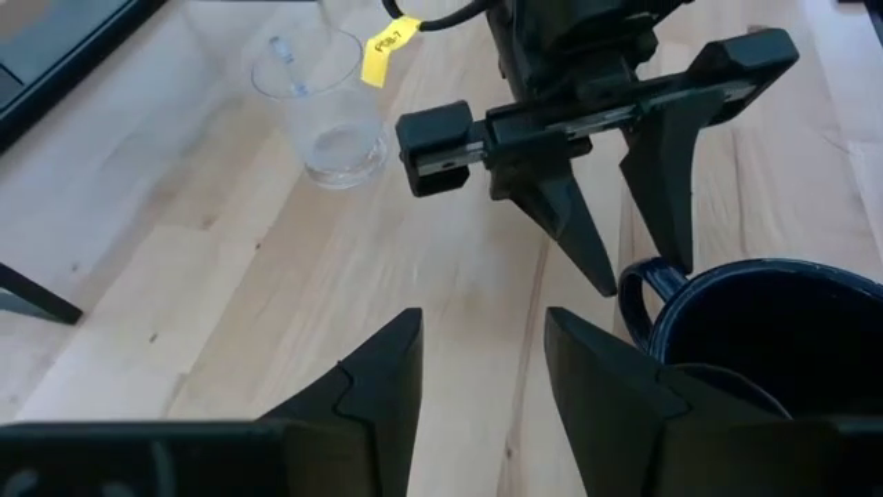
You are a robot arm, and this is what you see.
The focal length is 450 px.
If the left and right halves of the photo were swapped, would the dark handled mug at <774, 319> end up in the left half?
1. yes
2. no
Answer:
1.
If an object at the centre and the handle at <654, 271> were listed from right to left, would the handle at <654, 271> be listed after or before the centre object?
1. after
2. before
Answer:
2.
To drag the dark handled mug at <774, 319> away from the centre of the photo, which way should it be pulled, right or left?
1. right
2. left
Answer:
1.
